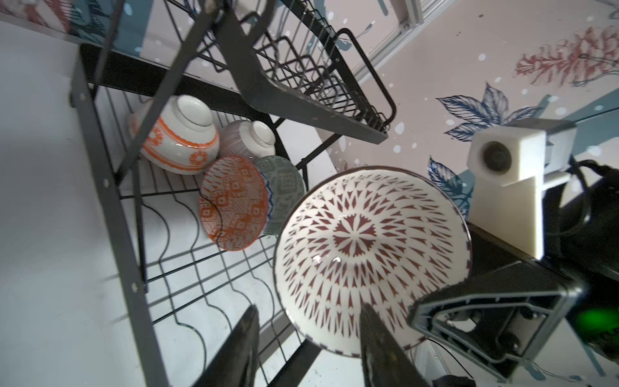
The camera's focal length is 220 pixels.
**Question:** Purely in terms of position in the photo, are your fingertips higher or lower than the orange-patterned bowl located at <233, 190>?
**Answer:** The fingertips are lower in the photo.

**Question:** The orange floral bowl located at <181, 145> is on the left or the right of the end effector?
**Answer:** Going by the photo, left.

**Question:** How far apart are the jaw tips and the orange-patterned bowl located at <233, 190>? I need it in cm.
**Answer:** 26.6 centimeters away.

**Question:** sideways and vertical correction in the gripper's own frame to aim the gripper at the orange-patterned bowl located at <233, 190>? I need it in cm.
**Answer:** It's 11.0 centimeters to the left and 6.2 centimeters down in the gripper's frame.

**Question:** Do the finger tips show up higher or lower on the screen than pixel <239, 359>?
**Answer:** In the picture, the finger tips appear higher than pixel <239, 359>.

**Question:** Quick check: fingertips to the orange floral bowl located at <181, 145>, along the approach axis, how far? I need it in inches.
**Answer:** Roughly 8.2 inches.

